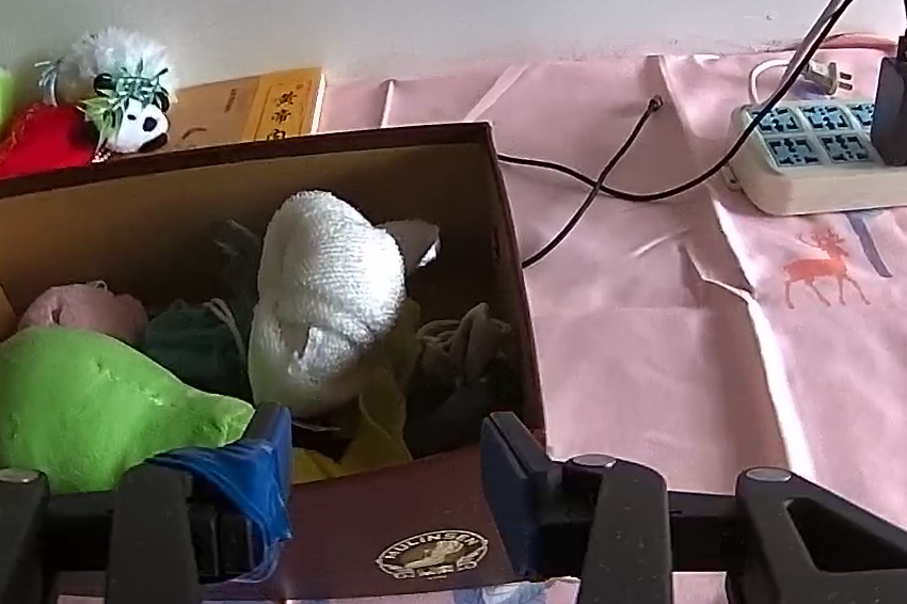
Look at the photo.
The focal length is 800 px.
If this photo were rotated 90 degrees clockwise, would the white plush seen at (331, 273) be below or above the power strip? above
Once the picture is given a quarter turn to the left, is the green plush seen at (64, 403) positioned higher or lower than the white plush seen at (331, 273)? lower
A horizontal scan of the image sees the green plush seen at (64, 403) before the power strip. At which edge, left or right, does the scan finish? right
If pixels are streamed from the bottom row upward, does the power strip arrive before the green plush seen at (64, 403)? no
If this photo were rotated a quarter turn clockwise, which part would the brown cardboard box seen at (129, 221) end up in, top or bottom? top
